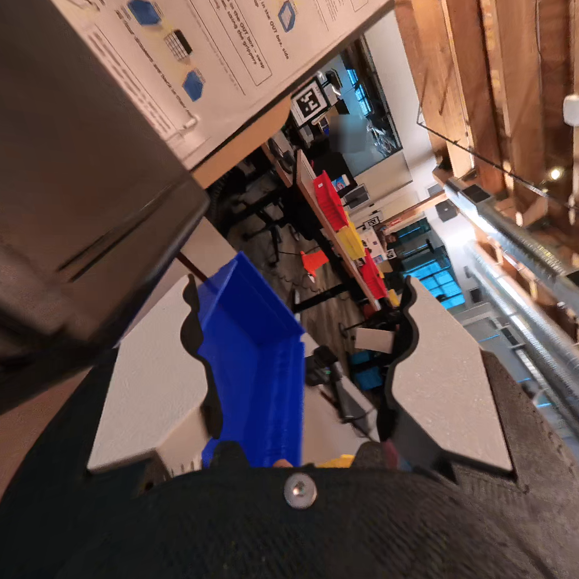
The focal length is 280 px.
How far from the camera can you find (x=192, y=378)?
0.249ft

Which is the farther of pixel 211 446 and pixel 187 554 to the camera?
pixel 211 446

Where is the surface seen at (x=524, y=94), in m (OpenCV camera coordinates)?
(2.948, -2.415, 3.430)

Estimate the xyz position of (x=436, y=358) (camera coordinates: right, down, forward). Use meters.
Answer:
(0.043, 0.020, 0.079)

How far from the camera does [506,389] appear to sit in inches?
2.74

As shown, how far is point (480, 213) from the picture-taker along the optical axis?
15.290ft

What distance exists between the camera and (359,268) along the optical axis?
224.3cm

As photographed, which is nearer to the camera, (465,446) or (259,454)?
(465,446)

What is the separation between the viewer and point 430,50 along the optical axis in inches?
196.79

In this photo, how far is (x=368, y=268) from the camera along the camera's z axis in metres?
2.19

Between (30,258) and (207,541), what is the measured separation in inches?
3.92

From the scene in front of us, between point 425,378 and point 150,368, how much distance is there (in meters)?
0.08

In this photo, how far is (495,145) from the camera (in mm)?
4808

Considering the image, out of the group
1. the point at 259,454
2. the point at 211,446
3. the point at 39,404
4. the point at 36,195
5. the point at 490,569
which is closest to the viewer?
the point at 490,569

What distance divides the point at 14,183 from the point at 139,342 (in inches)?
2.82

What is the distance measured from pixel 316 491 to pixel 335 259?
6.795 ft

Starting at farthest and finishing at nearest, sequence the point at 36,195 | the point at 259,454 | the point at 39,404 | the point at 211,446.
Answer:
the point at 259,454, the point at 211,446, the point at 39,404, the point at 36,195

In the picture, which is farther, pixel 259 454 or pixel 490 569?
pixel 259 454

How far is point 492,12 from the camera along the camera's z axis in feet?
10.08

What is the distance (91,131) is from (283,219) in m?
2.49

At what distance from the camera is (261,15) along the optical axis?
356mm

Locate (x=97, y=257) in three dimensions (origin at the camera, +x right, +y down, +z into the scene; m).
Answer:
(-0.075, -0.012, 0.114)

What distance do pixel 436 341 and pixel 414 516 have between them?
5.2 cm
